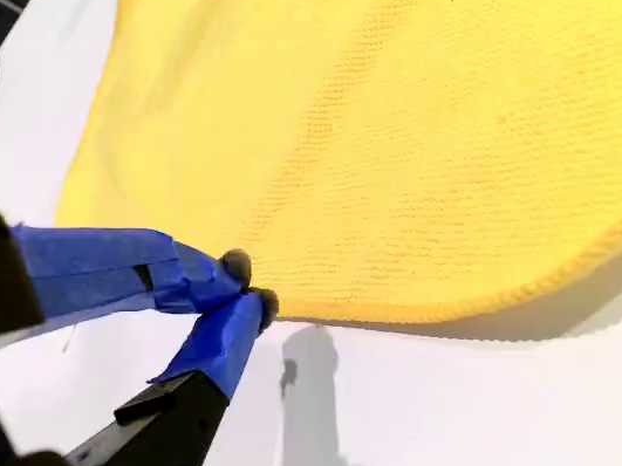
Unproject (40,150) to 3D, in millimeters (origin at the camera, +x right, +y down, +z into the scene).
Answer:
(-221, -67, 431)

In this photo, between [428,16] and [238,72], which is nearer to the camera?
[428,16]

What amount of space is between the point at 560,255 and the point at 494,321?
21 mm

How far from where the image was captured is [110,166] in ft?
0.970

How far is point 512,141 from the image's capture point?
0.426 feet

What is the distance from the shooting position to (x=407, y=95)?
157 mm

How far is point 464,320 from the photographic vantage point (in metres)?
0.127

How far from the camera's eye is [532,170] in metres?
0.125

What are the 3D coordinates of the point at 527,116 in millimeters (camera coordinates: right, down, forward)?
(52, -28, 130)

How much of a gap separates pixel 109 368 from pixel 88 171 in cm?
14.3

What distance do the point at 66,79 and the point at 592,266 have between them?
0.447 meters

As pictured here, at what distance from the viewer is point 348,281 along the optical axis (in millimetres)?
149

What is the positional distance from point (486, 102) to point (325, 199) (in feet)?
0.179

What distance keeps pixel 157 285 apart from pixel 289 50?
132 millimetres

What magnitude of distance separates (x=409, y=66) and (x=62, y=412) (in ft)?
0.690

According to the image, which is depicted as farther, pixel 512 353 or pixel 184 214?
pixel 184 214

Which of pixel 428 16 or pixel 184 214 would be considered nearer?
pixel 428 16

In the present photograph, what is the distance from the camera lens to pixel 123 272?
0.093m

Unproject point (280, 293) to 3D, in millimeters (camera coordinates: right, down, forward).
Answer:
(-10, 19, 167)

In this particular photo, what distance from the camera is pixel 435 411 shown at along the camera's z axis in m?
0.125

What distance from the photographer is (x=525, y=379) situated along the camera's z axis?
0.373 ft
